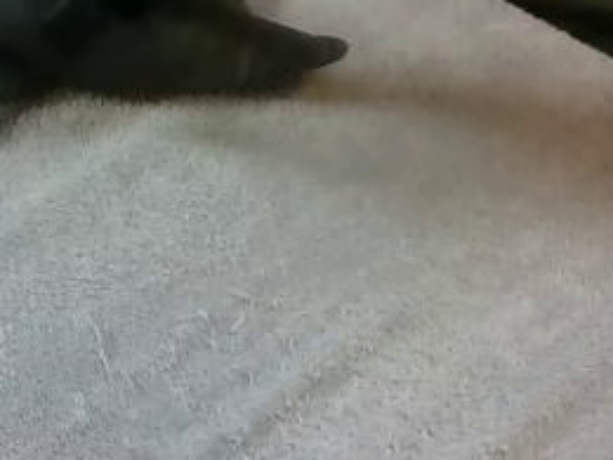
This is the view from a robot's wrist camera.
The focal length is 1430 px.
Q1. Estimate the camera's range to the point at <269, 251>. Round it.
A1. 55 cm

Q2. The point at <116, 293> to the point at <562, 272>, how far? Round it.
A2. 18 cm

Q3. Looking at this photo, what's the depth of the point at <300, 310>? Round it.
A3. 53 cm

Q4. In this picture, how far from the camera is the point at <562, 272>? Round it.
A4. 57 cm

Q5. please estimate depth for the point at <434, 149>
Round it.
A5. 62 cm

